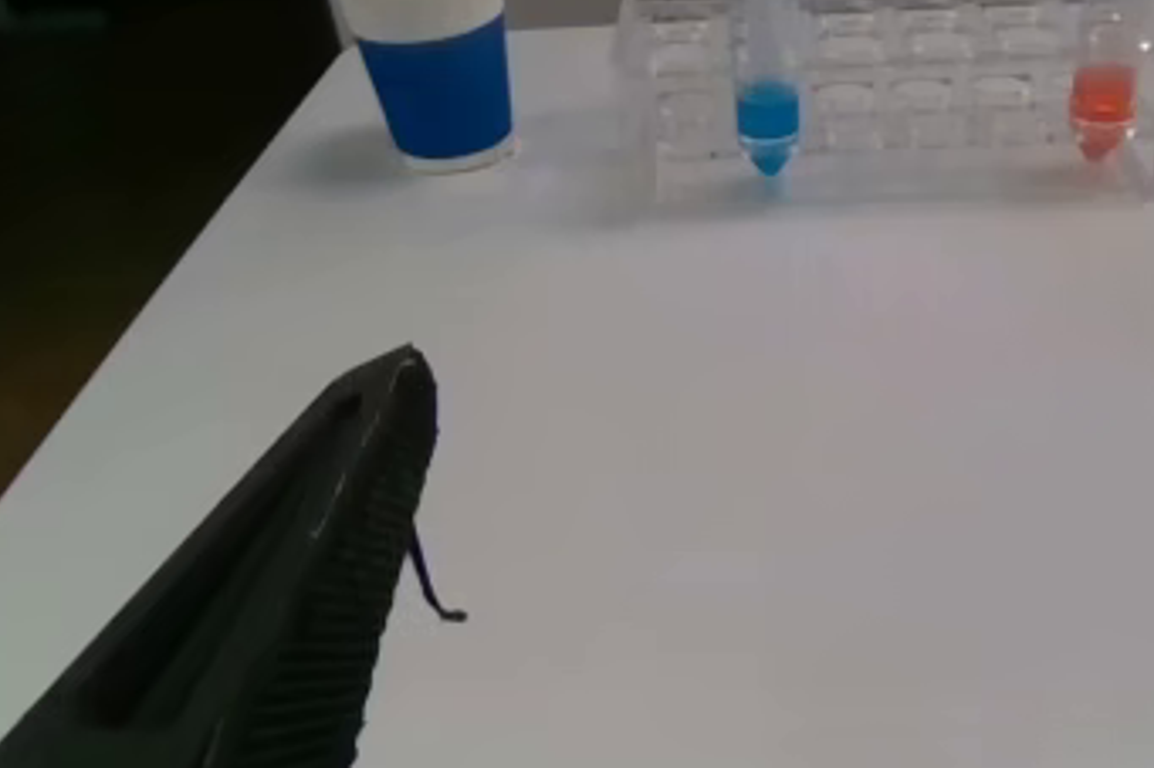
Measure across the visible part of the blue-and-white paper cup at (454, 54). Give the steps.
Actual size ≈ 6.6 cm
Opposite edges: (362, 60), (507, 51)
Size in pixels = sqrt((507 - 362)^2 + (60 - 51)^2) = 145 px
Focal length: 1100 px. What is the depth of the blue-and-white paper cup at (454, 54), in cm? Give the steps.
Distance = focal length * actual size / size in pixels = 1100 * 6.6 / 145 = 50.1 cm
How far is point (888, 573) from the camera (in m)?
0.327
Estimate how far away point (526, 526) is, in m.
0.350
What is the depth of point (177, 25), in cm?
296.1
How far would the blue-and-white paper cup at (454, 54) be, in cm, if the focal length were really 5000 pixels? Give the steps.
Distance = focal length * actual size / size in pixels = 5000 * 6.6 / 145 = 227.6 cm
